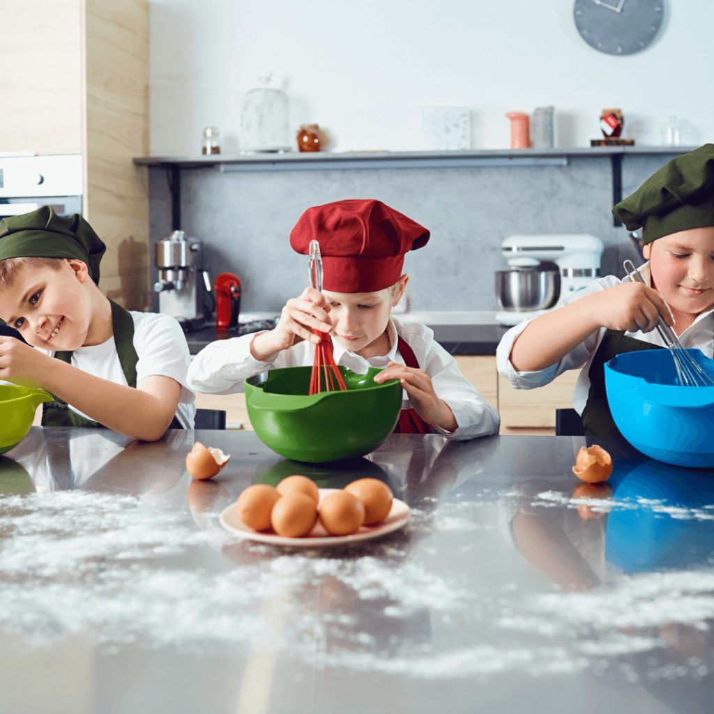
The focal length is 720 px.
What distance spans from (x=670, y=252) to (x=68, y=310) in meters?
1.04

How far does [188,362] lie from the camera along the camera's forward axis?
52.9 inches

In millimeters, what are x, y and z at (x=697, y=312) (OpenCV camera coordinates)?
(583, -77, 1239)

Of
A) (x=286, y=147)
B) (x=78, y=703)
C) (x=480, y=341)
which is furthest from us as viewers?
(x=286, y=147)

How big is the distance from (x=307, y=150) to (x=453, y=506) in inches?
89.0

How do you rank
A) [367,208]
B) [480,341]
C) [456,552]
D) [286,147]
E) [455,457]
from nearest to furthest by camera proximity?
[456,552], [455,457], [367,208], [480,341], [286,147]

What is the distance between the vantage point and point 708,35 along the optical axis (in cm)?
270

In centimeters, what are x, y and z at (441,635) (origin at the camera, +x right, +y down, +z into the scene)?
(6, 19, 50)

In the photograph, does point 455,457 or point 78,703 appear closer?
point 78,703

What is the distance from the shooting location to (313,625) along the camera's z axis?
511 millimetres

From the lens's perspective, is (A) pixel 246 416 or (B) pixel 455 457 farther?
(A) pixel 246 416

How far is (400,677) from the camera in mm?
445

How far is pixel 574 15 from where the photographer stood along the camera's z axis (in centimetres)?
272

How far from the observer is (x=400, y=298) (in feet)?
4.89

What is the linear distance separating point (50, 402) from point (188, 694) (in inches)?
45.9

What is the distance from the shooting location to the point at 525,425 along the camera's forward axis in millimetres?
2322

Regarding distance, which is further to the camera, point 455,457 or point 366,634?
point 455,457

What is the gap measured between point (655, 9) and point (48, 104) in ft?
7.30

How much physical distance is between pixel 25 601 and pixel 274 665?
220 mm

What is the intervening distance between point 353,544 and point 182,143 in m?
2.61

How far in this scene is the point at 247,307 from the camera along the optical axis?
3021mm

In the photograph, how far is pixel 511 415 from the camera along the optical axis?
232cm

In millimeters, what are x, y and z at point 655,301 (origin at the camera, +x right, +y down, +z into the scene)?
(391, -73, 950)
